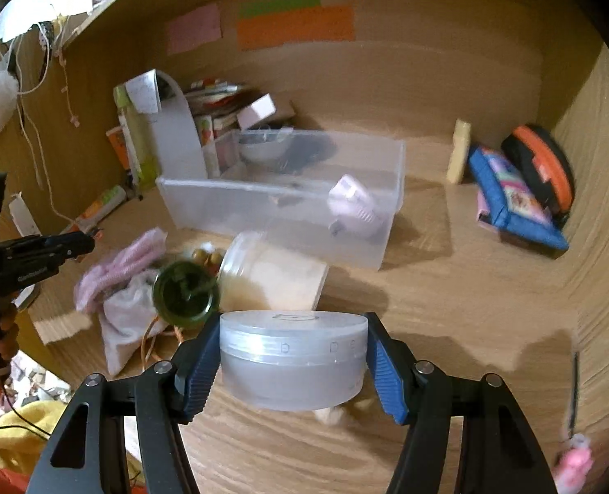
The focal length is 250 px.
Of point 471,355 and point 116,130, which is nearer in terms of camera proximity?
point 471,355

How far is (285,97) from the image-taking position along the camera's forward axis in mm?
396

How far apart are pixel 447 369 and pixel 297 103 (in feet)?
1.439

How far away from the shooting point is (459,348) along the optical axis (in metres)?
0.162

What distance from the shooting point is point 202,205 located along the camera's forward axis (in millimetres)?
257

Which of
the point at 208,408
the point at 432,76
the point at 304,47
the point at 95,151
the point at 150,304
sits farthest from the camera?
the point at 95,151

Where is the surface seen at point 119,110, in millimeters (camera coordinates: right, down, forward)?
(-321, -247, 310)

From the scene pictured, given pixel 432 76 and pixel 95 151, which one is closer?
pixel 432 76

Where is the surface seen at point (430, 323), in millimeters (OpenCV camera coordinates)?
(105, 62, 184)

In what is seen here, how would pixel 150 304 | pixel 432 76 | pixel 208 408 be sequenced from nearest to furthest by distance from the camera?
pixel 208 408 → pixel 150 304 → pixel 432 76

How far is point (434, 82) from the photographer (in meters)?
0.293

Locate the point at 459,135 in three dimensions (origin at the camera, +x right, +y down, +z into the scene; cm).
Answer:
(22.8, -16.4, 29.4)

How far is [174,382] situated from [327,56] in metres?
0.444

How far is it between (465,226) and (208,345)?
0.309 m

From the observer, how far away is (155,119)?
0.357 metres

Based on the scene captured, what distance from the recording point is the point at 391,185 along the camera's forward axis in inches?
12.75

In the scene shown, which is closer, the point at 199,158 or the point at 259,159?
the point at 199,158

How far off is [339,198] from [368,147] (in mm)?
155

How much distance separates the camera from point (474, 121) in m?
0.304

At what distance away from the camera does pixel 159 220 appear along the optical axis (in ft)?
1.077

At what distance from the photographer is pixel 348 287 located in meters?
0.219

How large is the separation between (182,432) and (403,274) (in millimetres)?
228

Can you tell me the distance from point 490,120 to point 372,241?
327mm
